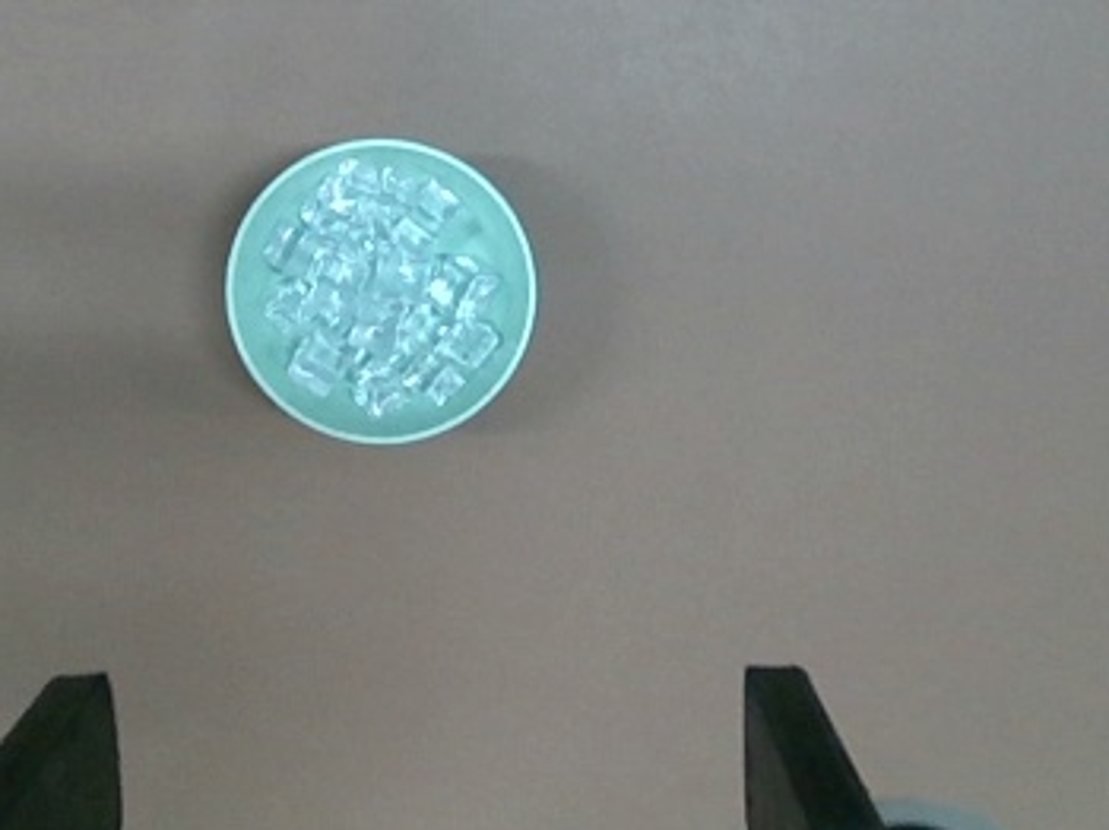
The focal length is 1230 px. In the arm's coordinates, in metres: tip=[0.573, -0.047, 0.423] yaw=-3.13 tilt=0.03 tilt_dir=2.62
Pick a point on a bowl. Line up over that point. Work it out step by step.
Bowl: pixel (486, 229)
Going straight down, the gripper lands at: (458, 273)
Error right in the picture ≈ 0.014 m
Error up in the picture ≈ 0.020 m
Picture right, in the arm's axes = (cos(yaw), sin(yaw)) = (cos(-3.13), sin(-3.13)) = (-1.000, -0.012)
Picture up, in the arm's axes = (-sin(yaw), cos(yaw)) = (0.012, -1.000)
Move = error right · picture right + error up · picture up = 0.014 · (-1.000, -0.012) + 0.020 · (0.012, -1.000) = (-0.014, -0.020) m
New position = tip + move = (0.573, -0.047) + (-0.014, -0.020) = (0.559, -0.067) m
Distance to move = √((-0.014)² + (-0.020)²) = 0.024 m
Lined up to begin with (within 0.02 m)? 0.024 ≥ 0.02, so no
